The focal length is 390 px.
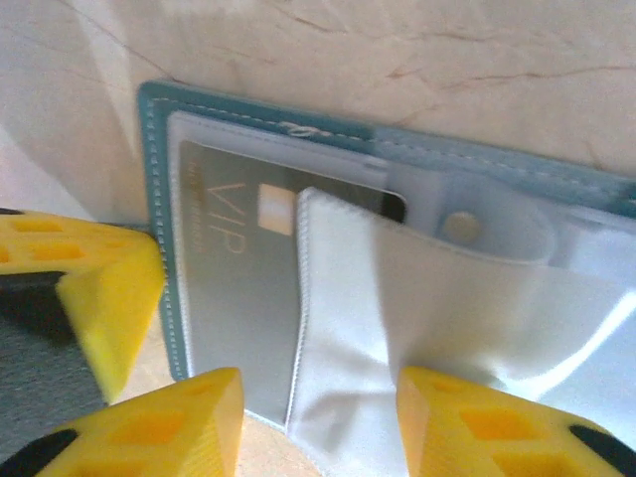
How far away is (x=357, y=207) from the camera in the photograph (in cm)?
8.0

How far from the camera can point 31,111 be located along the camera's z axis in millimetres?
113

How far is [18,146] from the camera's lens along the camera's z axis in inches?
4.81

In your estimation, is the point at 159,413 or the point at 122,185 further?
the point at 122,185

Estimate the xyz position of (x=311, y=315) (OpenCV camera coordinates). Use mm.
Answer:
(0, 19, 99)

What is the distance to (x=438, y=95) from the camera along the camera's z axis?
7.1cm

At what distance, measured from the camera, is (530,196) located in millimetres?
70

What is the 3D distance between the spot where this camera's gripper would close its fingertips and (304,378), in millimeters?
19

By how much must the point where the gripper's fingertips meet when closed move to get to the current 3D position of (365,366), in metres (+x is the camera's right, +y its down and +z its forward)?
(0.011, -0.004, 0.005)

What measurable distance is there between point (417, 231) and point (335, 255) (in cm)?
1.9

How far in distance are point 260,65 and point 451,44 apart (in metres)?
0.04

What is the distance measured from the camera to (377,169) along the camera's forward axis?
0.08 meters

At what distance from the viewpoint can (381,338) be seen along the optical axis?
91 millimetres

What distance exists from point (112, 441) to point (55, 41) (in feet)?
0.32

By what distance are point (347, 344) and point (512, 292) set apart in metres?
0.04

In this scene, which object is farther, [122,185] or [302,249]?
[122,185]

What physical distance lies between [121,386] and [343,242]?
6.3 cm

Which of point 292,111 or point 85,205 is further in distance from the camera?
point 85,205

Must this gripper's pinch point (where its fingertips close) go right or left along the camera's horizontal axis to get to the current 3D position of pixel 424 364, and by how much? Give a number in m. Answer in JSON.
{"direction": "right", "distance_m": 0.024}

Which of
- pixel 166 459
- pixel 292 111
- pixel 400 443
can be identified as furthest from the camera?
pixel 400 443

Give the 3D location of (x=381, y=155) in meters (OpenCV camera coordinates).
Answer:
(0.013, -0.017, 0.077)

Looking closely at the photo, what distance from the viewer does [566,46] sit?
0.06m

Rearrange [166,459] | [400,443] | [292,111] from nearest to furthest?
1. [166,459]
2. [292,111]
3. [400,443]

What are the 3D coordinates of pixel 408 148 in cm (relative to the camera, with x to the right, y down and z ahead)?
(1.9, -1.8, 7.6)

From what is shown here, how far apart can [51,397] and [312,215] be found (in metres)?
0.07

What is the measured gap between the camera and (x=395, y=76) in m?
0.07

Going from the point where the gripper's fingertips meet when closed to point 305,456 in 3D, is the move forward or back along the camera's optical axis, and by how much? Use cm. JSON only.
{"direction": "forward", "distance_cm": 4.6}
